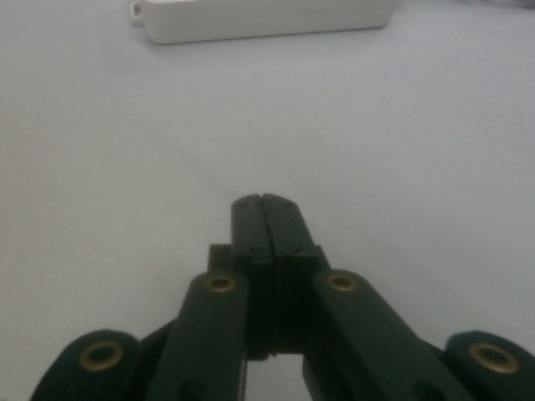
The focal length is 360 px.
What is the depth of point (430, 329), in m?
0.144
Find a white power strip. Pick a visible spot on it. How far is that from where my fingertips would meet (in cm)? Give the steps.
Where the fingertips would meet: at (257, 221), depth ≈ 11.2 cm
White power strip: at (178, 20), depth ≈ 21.7 cm
Forward = object depth − fingertip depth = 21.7 − 11.2 = 10.5 cm
Right of the fingertips ≈ -3.9 cm
Down from the fingertips ≈ -11.4 cm
Straight-line distance = √(forward² + right² + down²) = √(10.5² + (-3.9)² + (-11.4)²) = 16.0 cm
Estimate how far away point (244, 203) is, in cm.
10.7
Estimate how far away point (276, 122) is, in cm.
19.9
